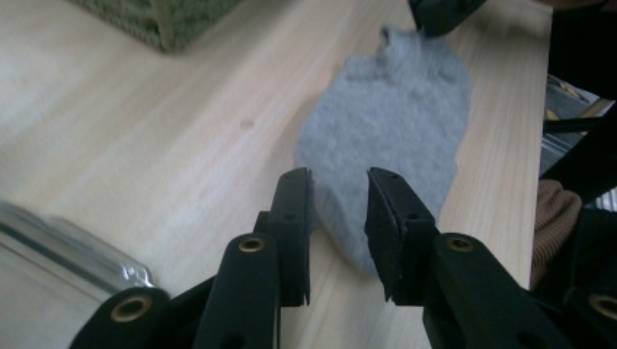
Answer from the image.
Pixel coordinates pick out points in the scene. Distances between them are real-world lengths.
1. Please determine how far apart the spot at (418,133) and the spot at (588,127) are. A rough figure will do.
128 cm
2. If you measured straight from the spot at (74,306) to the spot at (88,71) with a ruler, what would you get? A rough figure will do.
10 cm
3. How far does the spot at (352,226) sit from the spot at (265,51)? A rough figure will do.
11 cm
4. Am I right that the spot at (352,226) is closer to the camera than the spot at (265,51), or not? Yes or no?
yes
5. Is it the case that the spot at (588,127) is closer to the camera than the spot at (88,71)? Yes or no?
no
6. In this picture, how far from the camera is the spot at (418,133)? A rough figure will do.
16 cm
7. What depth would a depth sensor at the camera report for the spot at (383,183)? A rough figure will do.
9 cm
